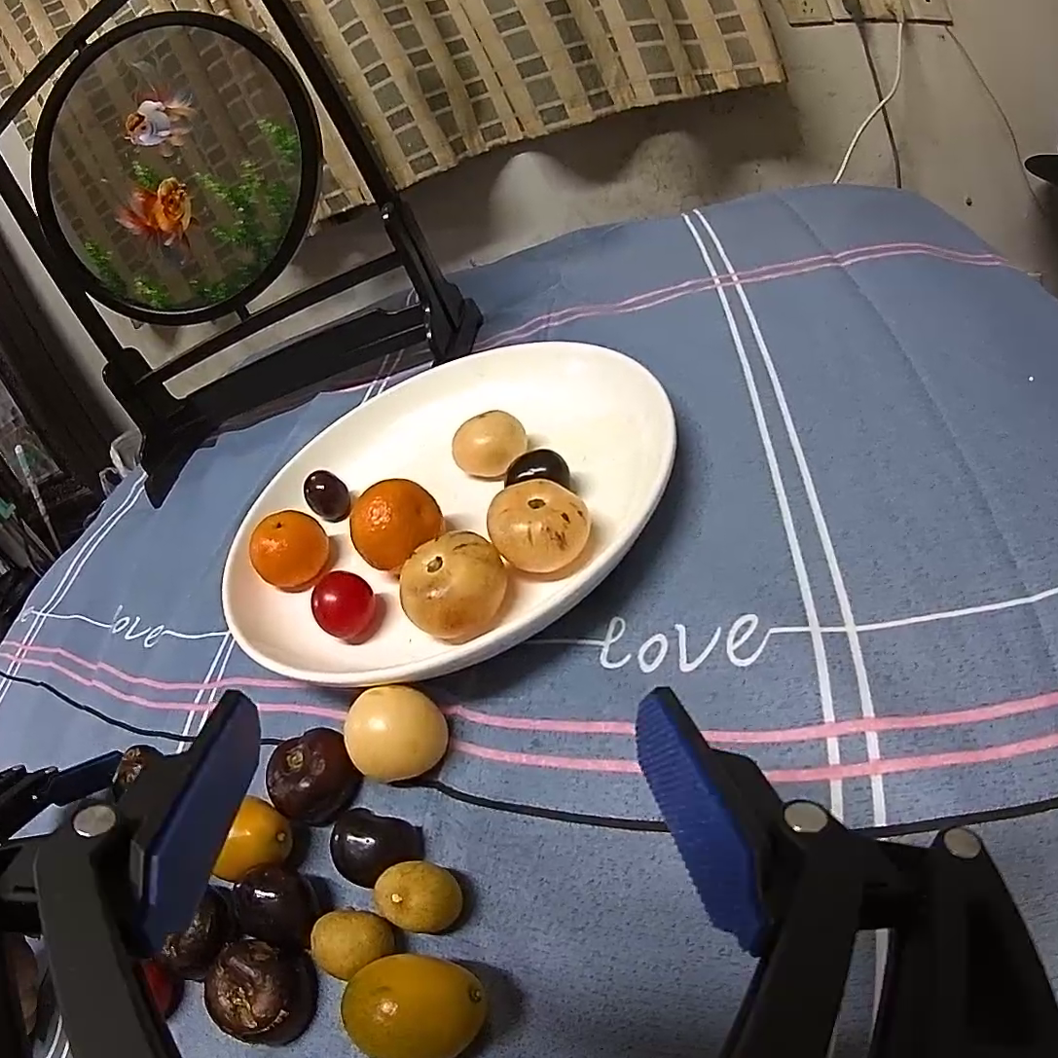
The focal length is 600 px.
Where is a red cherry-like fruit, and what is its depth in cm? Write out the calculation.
Pixel: (343, 605)
Endpoints: (325, 631), (368, 584)
Span in the image = sqrt((368 - 325)^2 + (631 - 584)^2) = 64 px
True span ≈ 3.0 cm
Depth = focal length * true span / span in the image = 600 * 3.0 / 64 = 28.1 cm
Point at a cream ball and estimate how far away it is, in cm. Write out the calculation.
Pixel: (396, 732)
Endpoints: (343, 734), (449, 734)
Span in the image = 449 - 343 = 106 px
True span ≈ 4.0 cm
Depth = focal length * true span / span in the image = 600 * 4.0 / 106 = 22.6 cm
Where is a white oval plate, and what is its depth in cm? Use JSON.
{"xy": [640, 402], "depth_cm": 28.8}
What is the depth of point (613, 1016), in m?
0.123
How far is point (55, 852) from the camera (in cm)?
6.1
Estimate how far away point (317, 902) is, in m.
0.183
